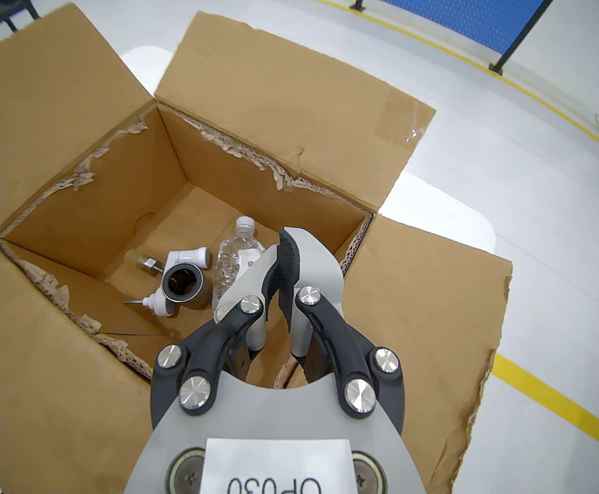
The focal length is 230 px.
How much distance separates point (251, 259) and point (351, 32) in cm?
252.6

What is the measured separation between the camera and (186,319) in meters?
0.322

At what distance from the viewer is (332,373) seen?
7.0 centimetres

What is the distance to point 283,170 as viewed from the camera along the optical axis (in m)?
0.252

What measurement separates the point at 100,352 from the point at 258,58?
1.065 ft

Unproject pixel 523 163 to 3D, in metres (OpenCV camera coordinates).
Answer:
(1.614, -0.538, 1.363)

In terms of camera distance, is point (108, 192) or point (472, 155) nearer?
point (108, 192)

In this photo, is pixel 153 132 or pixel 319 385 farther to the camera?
pixel 153 132

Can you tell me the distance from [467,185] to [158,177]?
159.9 cm

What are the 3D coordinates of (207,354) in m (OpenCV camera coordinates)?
(-0.024, 0.033, 0.067)

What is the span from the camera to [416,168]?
1.295 meters

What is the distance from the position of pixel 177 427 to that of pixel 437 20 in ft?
10.132

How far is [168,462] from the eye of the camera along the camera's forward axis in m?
0.048

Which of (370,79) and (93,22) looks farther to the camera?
(93,22)

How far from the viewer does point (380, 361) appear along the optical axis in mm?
70

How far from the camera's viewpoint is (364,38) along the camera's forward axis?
184.1cm

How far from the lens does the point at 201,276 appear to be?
0.285 m

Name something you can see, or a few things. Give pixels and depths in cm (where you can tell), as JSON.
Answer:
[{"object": "open cardboard box", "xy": [261, 117], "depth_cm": 24.8}, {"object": "clear plastic bottle", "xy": [229, 263]}, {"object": "white fitting", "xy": [191, 257]}]
